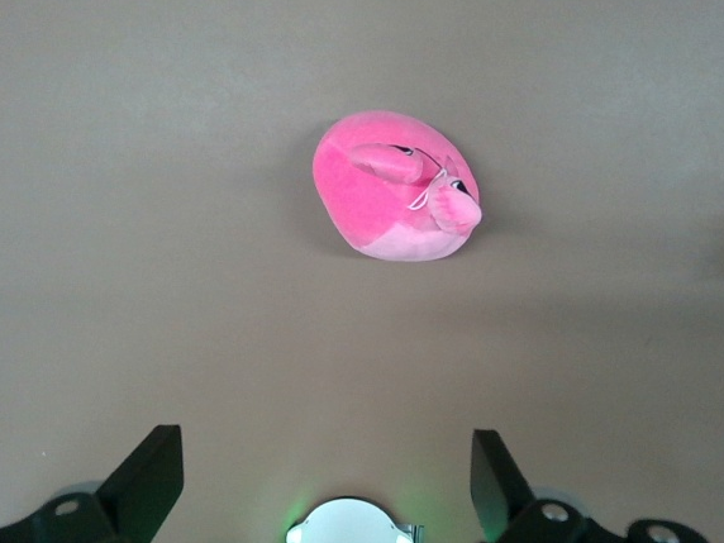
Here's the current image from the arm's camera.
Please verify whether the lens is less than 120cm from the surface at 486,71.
yes
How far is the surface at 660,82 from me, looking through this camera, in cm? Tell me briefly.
From the lens, the surface at 660,82 is about 52.3cm away.
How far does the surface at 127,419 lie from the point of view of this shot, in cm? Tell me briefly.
The z-distance from the camera to the surface at 127,419 is 67.8cm.
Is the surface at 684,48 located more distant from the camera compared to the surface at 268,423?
no
